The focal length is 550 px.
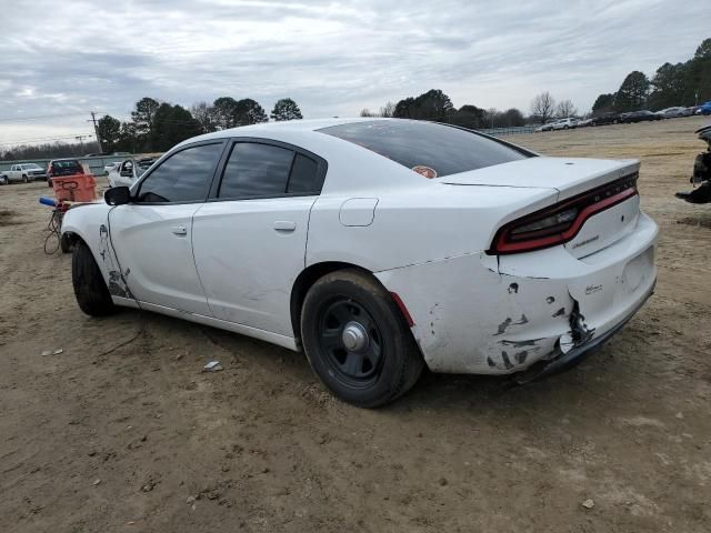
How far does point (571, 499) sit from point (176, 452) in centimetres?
187

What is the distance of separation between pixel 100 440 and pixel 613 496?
99.4 inches

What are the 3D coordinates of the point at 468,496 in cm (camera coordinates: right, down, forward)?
(47, 96, 226)

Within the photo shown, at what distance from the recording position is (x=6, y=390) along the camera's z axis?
12.0 ft

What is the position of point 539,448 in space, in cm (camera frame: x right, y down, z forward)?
(86, 85, 254)

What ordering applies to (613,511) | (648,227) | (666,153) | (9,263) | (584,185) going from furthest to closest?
(666,153) → (9,263) → (648,227) → (584,185) → (613,511)

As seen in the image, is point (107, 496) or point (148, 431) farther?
point (148, 431)

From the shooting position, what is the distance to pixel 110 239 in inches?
176

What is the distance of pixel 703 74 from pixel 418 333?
92353mm

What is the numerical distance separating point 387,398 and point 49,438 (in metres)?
1.88

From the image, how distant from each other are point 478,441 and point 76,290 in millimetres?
3911

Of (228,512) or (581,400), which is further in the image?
(581,400)

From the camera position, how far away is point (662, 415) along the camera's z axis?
2.72 meters

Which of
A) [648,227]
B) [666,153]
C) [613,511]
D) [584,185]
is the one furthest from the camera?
[666,153]

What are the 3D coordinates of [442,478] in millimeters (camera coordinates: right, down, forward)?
(383, 931, 2398)

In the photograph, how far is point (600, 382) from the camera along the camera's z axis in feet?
10.1

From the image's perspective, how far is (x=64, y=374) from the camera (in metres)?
3.84

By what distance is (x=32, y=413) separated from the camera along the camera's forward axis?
3.31 metres

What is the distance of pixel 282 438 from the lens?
2.82 m

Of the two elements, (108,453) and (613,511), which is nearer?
(613,511)

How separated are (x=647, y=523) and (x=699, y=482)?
1.24ft

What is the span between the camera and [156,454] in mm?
2762

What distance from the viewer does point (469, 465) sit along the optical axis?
8.09 feet
